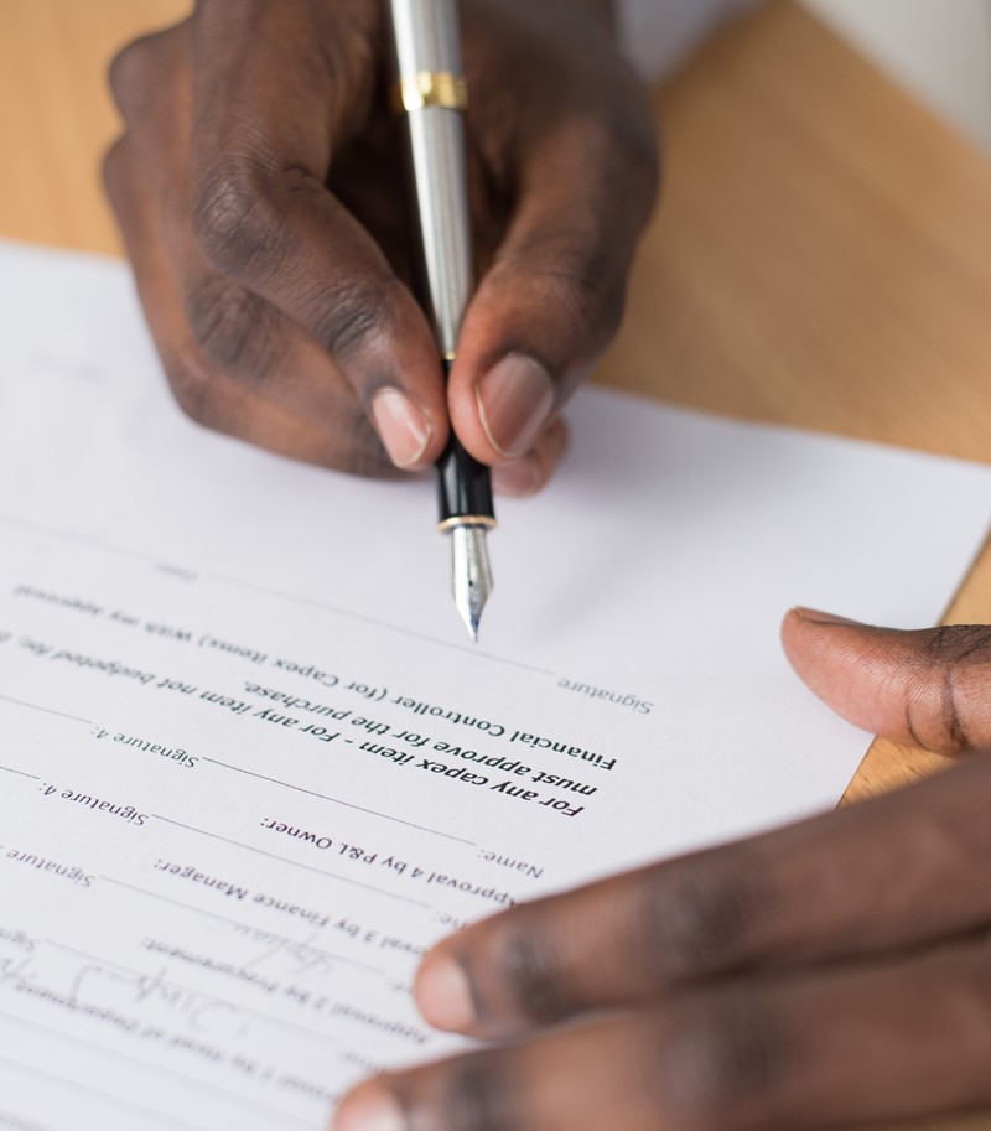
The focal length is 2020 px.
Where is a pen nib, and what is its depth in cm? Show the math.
Location: (471, 574)
Edges: (468, 525), (476, 642)
Apparent span = √((476 - 468)² + (642 - 525)²) = 117 px
Real span ≈ 1.8 cm
Depth = focal length × real span / apparent span = 2020 × 1.8 / 117 = 31.1 cm
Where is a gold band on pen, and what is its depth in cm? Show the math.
Location: (430, 92)
Edges: (393, 94), (467, 89)
Apparent span = √((467 - 393)² + (94 - 89)²) = 74 px
Real span ≈ 1.2 cm
Depth = focal length × real span / apparent span = 2020 × 1.2 / 74 = 32.8 cm
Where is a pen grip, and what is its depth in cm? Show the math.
Location: (462, 484)
Edges: (444, 363), (478, 524)
Apparent span = √((478 - 444)² + (524 - 363)²) = 165 px
Real span ≈ 2.6 cm
Depth = focal length × real span / apparent span = 2020 × 2.6 / 165 = 31.8 cm
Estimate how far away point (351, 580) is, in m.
0.326
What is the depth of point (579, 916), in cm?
24.8
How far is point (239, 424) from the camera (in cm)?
35.2
